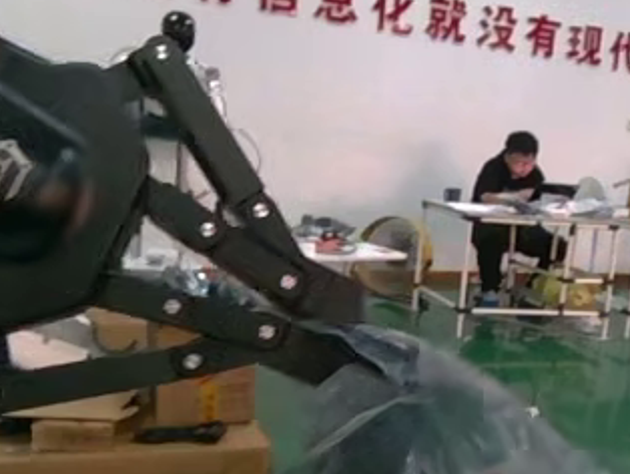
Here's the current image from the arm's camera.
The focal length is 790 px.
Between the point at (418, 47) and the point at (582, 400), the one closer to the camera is the point at (582, 400).
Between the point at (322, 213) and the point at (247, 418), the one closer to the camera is the point at (247, 418).
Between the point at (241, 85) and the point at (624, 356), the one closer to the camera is the point at (624, 356).
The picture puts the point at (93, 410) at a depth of 1.7 meters.
